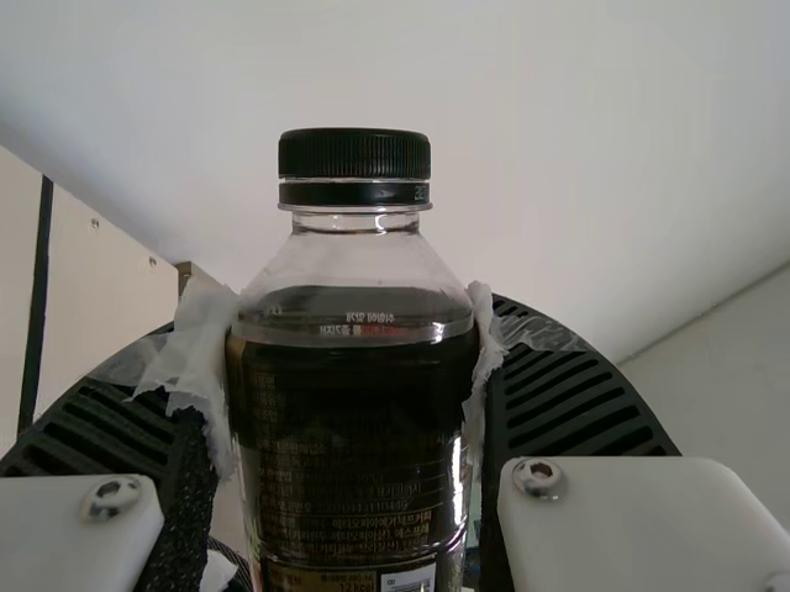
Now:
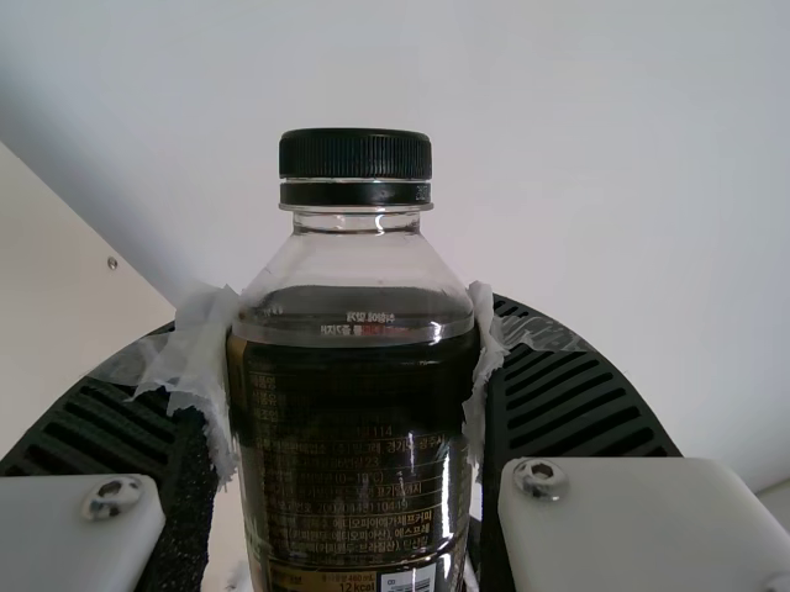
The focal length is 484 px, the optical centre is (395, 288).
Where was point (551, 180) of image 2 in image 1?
out of view
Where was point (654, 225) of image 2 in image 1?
[574, 25]
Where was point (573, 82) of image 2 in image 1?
out of view
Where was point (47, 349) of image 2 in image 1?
out of view
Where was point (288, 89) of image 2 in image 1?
out of view
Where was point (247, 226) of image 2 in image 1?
[81, 37]
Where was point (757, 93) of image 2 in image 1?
out of view
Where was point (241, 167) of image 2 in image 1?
out of view
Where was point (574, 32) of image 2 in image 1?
out of view
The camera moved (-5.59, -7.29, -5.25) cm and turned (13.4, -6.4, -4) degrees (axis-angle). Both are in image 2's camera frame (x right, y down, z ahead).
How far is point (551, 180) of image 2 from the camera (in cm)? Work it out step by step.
Match in image 1: out of view, so can't triangulate
Depth by eye: about 57.6 cm
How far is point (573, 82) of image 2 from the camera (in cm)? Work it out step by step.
Match in image 1: out of view, so can't triangulate
Depth by eye: about 47.8 cm
